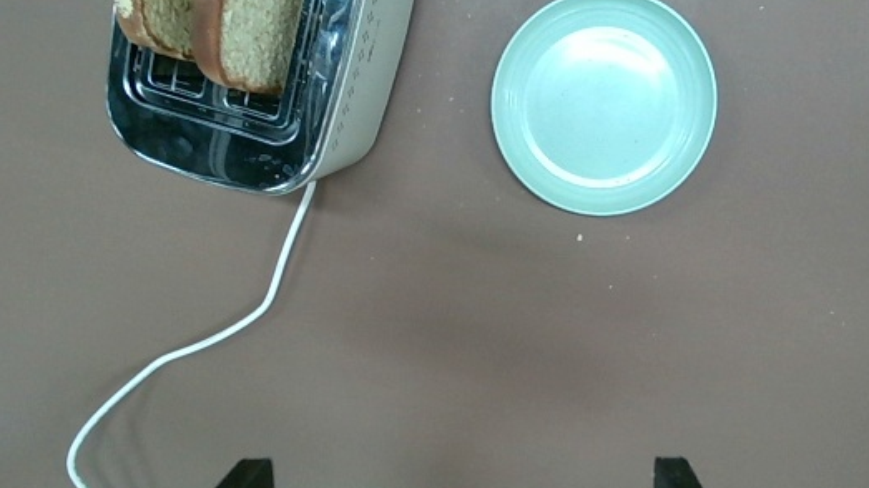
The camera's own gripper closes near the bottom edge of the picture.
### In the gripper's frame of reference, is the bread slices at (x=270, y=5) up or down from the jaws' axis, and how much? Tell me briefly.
It's 18 centimetres up in the gripper's frame.

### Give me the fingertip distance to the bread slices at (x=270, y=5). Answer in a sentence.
The bread slices at (x=270, y=5) is located 34 centimetres from the end effector's fingertips.

